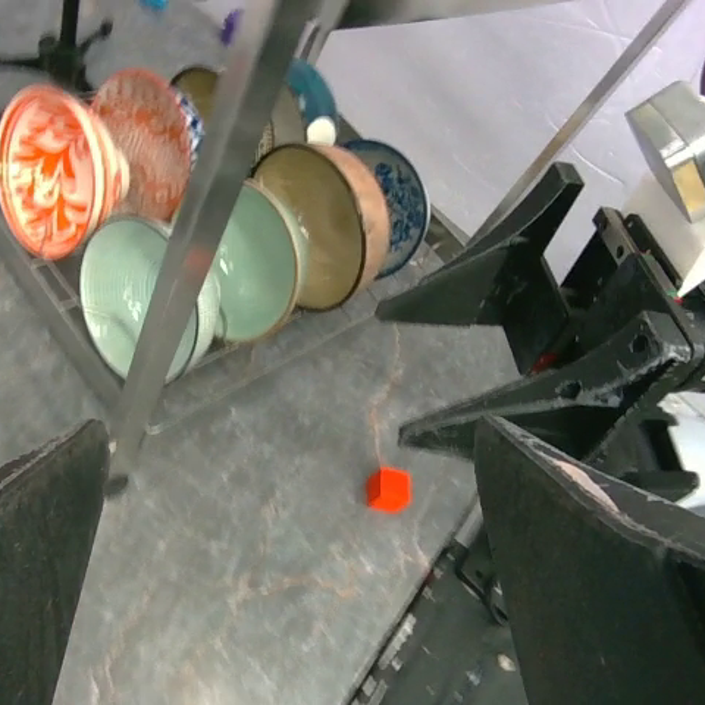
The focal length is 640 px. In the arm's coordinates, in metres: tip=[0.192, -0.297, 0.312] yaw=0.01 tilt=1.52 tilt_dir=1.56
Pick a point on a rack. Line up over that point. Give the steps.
Rack: pixel (206, 385)
Spot straight below the gripper: (120, 670)
Error right in the picture ≈ 0.035 m
Error up in the picture ≈ 0.207 m
Picture right, in the arm's axes = (cos(yaw), sin(yaw)) = (cos(0.01), sin(0.01)) = (1.000, 0.010)
Picture up, in the arm's axes = (-sin(yaw), cos(yaw)) = (-0.010, 1.000)
Move = error right · picture right + error up · picture up = 0.035 · (1.000, 0.010) + 0.207 · (-0.010, 1.000) = (0.033, 0.207) m
Goal = tip + move = (0.192, -0.297) + (0.033, 0.207) = (0.225, -0.090) m
Distance to move = √(0.033² + 0.207²) = 0.210 m
Lined up before the move (within 0.02 m)? 0.210 ≥ 0.02, so no
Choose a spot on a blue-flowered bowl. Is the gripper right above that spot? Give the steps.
Blue-flowered bowl: pixel (397, 175)
Spot straight below the gripper: (120, 670)
Error right in the picture ≈ 0.145 m
Error up in the picture ≈ 0.343 m
Picture right, in the arm's axes = (cos(yaw), sin(yaw)) = (cos(0.01), sin(0.01)) = (1.000, 0.010)
Picture up, in the arm's axes = (-sin(yaw), cos(yaw)) = (-0.010, 1.000)
Move = error right · picture right + error up · picture up = 0.145 · (1.000, 0.010) + 0.343 · (-0.010, 1.000) = (0.142, 0.344) m
Goal = tip + move = (0.192, -0.297) + (0.142, 0.344) = (0.334, 0.047) m
Distance to move = √(0.142² + 0.344²) = 0.372 m
Lined up (within 0.02 m)? 0.372 ≥ 0.02, so no
